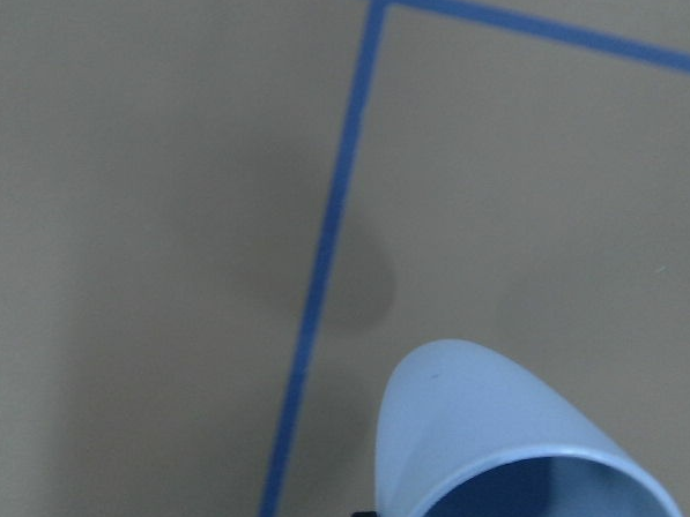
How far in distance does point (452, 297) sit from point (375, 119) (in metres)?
0.107

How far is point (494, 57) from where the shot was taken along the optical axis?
288 mm

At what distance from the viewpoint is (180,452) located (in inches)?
11.90

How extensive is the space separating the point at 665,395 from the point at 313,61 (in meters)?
0.277

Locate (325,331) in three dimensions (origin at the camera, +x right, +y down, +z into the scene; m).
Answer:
(-0.011, 0.041, 0.299)

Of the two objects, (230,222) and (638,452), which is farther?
(638,452)

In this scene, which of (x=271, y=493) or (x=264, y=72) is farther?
(x=271, y=493)

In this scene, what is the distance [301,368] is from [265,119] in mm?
137

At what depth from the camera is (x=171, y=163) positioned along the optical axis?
0.934 ft

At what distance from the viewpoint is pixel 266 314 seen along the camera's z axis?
29.6 cm

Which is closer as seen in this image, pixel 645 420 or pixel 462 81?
pixel 462 81

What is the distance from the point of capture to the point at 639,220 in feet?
0.991

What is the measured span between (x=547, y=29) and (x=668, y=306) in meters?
0.171

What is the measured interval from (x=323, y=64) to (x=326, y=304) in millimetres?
129

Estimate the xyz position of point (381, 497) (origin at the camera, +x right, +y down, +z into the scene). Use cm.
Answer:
(1.1, 7.0, 15.8)

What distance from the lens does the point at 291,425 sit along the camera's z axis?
30.3 cm

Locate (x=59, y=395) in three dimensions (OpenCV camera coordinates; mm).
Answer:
(-156, 75, 295)

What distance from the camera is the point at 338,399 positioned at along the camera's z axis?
30.4 cm

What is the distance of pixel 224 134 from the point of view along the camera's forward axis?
285 mm

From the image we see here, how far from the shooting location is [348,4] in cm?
28.1

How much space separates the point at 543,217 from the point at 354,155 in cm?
11.1
